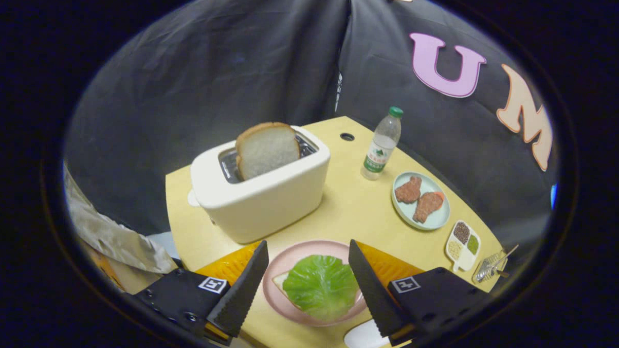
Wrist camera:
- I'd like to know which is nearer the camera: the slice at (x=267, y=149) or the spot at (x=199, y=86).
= slice at (x=267, y=149)
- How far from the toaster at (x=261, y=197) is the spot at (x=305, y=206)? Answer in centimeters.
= 12.2
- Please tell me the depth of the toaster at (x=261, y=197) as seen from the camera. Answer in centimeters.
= 21.7
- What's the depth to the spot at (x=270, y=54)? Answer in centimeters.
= 48.8
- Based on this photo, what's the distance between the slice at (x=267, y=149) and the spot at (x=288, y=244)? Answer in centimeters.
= 21.9
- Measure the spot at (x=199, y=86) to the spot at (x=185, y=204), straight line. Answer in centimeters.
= 47.2
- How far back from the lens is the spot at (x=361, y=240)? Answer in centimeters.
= 33.0
